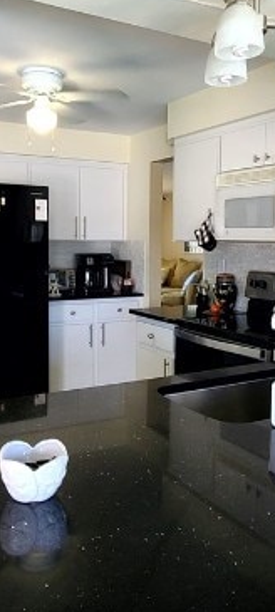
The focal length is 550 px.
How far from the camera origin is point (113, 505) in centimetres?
100

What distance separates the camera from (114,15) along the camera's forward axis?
5.31 feet

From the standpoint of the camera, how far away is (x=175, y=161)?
3714 mm

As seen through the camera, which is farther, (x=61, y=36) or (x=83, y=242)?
(x=83, y=242)

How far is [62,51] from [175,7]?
3.66 ft

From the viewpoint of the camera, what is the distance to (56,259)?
4.96 m

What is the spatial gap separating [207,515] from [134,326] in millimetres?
3823

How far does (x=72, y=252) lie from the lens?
5.03 metres

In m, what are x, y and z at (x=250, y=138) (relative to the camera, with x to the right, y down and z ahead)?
(0.64, -0.96, 3.08)

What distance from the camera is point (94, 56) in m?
2.58

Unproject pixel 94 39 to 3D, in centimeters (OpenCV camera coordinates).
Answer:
(-19, -119, 236)

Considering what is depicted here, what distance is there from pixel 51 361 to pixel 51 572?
12.1 ft

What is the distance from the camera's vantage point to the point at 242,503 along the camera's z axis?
102cm

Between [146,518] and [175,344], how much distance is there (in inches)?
96.5

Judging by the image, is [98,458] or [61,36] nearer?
[98,458]

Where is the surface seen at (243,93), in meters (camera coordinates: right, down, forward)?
(0.59, -1.19, 2.98)

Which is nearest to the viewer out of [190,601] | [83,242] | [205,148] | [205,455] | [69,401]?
[190,601]

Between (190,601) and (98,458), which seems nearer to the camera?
(190,601)

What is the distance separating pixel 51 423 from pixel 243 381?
2.78 ft

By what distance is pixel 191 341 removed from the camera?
3209 millimetres

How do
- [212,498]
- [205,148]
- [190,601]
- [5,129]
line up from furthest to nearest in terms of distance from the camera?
[5,129] → [205,148] → [212,498] → [190,601]

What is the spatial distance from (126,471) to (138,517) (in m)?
0.19

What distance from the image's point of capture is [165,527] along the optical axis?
0.93 metres
